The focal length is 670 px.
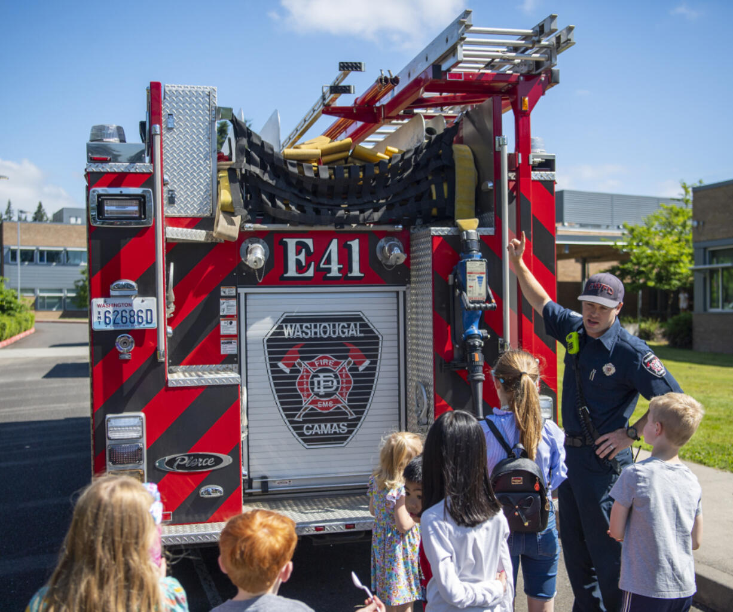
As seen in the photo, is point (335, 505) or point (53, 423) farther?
point (53, 423)

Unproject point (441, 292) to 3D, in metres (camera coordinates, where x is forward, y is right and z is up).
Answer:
(4.57, 0.51, 0.09)

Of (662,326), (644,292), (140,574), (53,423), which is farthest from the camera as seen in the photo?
(644,292)

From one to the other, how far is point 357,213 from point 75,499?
14.3ft

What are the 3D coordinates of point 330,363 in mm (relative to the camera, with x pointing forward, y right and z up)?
(4691, -248, -400)

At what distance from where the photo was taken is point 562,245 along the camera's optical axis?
29969 mm

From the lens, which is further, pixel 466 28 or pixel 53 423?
pixel 53 423

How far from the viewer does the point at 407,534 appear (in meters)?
3.32

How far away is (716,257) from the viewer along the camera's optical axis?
2219cm

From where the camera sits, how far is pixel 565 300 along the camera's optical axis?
3884cm

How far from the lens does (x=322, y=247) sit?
471 cm

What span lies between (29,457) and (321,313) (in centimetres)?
596

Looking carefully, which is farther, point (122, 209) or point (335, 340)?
point (335, 340)

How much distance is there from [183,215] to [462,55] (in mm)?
2059

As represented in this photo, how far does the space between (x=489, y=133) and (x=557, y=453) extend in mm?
2402

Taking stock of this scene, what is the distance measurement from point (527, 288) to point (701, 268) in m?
20.6

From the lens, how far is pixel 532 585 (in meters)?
3.25

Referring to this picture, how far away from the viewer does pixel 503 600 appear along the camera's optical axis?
2.53 m

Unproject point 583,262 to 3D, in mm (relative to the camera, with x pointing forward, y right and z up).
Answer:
(33906, 10951, 2169)

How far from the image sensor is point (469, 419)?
2561 mm

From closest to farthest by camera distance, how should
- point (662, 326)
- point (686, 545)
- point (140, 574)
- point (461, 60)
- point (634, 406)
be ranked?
point (140, 574) → point (686, 545) → point (634, 406) → point (461, 60) → point (662, 326)

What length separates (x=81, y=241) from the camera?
66938mm

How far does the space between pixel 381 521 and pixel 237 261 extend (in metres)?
2.03
